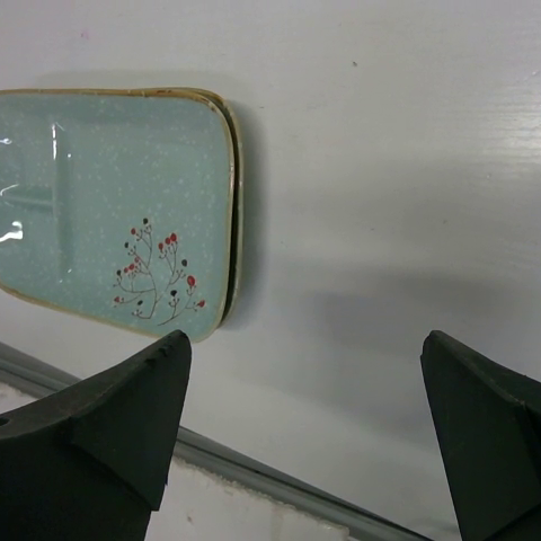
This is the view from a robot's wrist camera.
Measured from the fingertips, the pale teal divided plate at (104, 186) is 8 in away.
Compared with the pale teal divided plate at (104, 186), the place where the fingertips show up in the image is lower.
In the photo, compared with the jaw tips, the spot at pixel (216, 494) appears lower.
